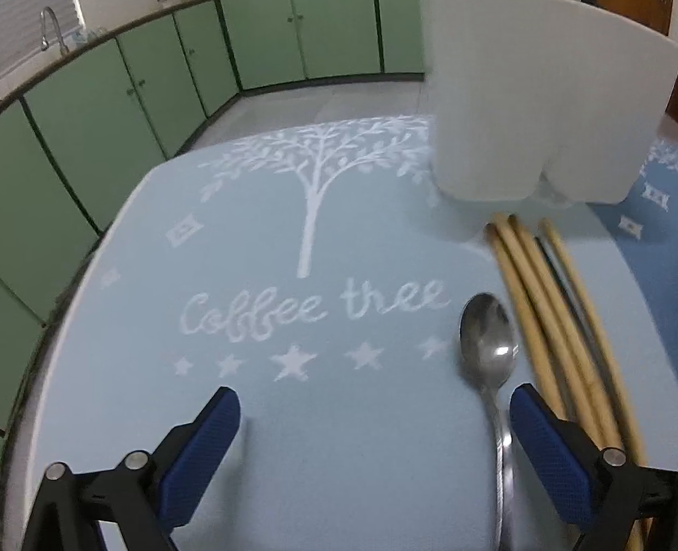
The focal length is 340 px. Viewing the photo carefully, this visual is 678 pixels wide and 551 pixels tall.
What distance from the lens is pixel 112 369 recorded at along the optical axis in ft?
0.493

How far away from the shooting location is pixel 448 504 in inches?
3.59

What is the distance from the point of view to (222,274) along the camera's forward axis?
0.585 ft

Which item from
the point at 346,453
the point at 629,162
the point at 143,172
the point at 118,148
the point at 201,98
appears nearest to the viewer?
the point at 346,453

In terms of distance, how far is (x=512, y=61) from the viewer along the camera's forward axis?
0.368ft

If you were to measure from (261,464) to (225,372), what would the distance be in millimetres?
45

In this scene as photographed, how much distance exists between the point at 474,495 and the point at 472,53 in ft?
0.582

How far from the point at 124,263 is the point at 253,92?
2.183 metres

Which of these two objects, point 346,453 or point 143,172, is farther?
point 143,172

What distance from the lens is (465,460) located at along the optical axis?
0.100 m

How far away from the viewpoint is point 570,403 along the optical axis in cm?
9.9

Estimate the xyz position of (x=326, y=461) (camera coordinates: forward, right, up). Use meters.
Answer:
(0.109, -0.006, -0.068)

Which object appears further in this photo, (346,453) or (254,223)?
(254,223)

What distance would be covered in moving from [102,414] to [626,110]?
1.056ft

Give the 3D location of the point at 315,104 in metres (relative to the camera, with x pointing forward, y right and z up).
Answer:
(1.645, -0.142, 0.919)

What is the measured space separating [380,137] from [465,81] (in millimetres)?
117

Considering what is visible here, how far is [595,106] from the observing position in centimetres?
12.2

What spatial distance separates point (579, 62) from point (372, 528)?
0.715ft

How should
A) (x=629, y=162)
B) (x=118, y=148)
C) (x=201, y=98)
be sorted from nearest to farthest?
(x=629, y=162) → (x=118, y=148) → (x=201, y=98)

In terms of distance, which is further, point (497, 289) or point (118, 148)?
point (118, 148)

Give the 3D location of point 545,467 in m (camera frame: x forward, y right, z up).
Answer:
(0.071, 0.058, -0.055)

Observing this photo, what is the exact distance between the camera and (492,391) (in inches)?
4.36

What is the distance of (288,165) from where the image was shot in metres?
0.237
